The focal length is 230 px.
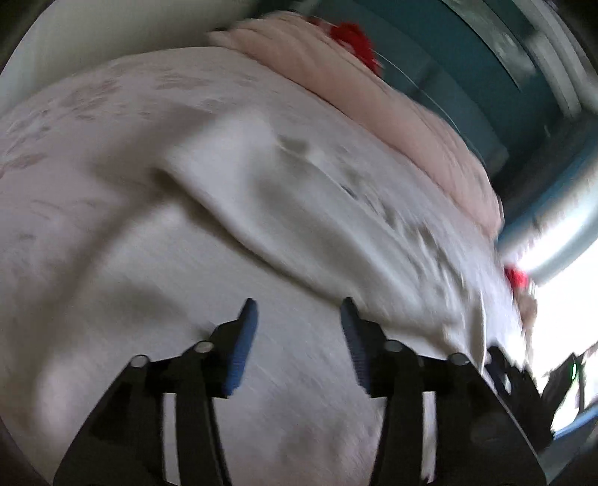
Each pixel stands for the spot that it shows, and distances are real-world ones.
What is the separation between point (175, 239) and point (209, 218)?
0.04 meters

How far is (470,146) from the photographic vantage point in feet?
4.66

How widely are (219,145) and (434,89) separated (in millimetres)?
1782

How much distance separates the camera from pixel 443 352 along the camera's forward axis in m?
0.25

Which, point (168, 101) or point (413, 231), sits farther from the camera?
point (413, 231)

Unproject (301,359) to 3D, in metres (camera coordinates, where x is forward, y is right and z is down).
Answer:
(0.150, 0.000, 0.080)

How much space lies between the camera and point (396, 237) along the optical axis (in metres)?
0.33

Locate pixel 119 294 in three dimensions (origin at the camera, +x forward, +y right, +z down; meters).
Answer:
(0.105, -0.109, 0.029)

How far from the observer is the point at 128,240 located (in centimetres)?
12.5

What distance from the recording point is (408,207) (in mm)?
449

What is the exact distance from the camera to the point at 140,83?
223 millimetres

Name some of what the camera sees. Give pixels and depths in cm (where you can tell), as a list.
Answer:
- small garment (299, 209): 24.0 cm
- peach-coloured duvet (373, 97): 64.5 cm
- bed (74, 187)

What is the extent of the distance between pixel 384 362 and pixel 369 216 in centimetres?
26.9

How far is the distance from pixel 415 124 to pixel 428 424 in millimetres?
926

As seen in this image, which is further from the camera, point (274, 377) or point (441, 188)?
point (441, 188)

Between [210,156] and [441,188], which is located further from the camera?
[441,188]

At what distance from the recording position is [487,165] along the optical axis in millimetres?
1499

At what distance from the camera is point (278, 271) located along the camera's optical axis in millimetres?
183
